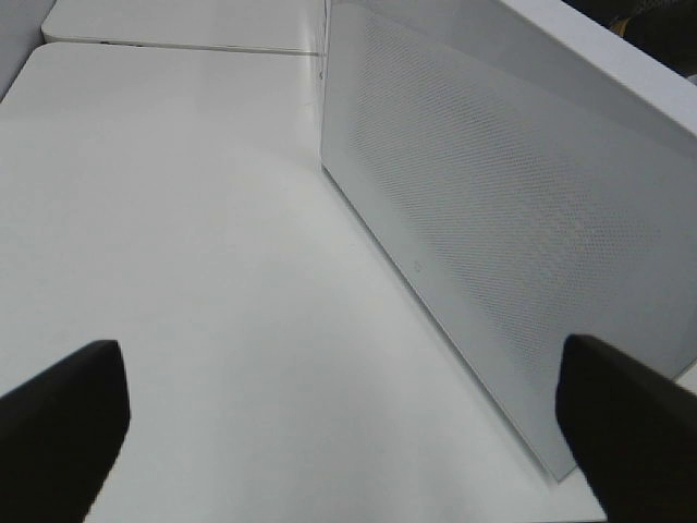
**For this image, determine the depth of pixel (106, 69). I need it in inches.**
~24.4 inches

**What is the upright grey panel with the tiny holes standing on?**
A white surface

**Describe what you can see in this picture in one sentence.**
Two dark gripper fingers are open over a plain white surface, with a large light grey panel covered in tiny holes standing along the right side.

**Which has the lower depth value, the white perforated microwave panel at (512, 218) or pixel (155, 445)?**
the white perforated microwave panel at (512, 218)

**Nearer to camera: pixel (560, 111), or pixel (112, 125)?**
pixel (560, 111)

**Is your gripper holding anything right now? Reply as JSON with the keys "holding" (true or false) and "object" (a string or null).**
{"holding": false, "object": null}

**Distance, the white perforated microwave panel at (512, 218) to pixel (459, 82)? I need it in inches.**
~3.2 inches

